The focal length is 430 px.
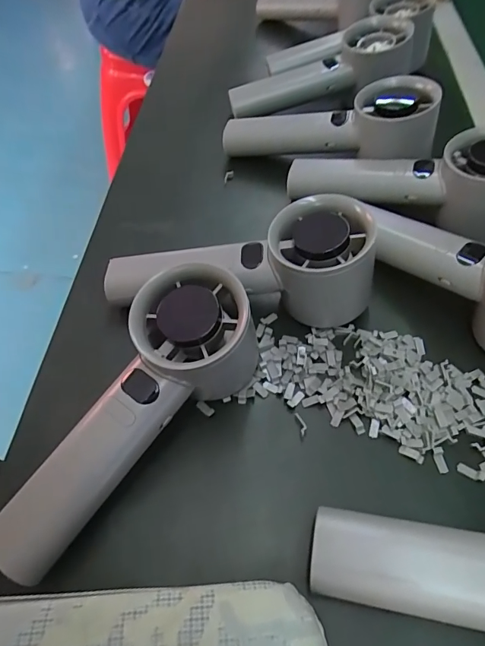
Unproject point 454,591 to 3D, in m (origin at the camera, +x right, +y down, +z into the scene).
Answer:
(0.081, 0.102, 0.163)

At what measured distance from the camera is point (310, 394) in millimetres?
239

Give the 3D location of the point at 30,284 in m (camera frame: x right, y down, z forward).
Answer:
(-0.589, -0.107, 1.191)

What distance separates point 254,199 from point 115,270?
0.136 m

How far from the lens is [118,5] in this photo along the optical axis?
33.56 inches

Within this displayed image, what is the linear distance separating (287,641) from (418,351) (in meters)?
0.164

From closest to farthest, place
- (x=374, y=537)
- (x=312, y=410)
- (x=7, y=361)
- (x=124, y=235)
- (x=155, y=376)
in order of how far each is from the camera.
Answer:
(x=374, y=537) → (x=155, y=376) → (x=312, y=410) → (x=124, y=235) → (x=7, y=361)

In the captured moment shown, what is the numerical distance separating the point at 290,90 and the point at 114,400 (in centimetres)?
31.2

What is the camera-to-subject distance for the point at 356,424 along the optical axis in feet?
0.750

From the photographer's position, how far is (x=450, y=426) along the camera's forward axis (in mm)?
224

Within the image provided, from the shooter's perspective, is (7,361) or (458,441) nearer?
(458,441)

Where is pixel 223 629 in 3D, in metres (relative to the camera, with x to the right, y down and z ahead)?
(-0.007, 0.110, 0.153)

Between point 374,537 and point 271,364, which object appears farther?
point 271,364

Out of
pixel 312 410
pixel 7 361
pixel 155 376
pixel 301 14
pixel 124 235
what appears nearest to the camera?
pixel 155 376

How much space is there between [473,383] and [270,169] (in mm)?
218

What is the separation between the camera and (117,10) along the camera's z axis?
865 millimetres

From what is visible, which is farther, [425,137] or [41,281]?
[41,281]

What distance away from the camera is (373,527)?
18.0 cm

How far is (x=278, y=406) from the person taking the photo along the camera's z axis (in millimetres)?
238

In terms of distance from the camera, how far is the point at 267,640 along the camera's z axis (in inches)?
5.99

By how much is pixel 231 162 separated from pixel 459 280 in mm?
205

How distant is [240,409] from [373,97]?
24.9 cm

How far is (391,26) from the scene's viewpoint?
0.362m
